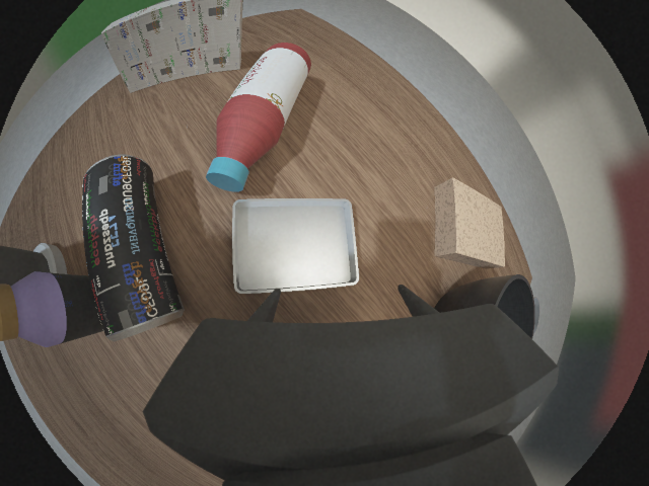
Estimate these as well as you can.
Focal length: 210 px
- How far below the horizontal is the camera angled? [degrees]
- 72 degrees
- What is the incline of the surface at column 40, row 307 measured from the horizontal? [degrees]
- 66 degrees
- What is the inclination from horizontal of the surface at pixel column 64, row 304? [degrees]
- 89 degrees
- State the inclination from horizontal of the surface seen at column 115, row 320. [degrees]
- 1 degree
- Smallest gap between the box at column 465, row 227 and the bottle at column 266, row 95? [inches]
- 7.0 inches
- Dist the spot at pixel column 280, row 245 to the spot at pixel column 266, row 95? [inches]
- 4.7 inches
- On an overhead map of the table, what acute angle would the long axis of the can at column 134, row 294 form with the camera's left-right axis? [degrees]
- 67 degrees
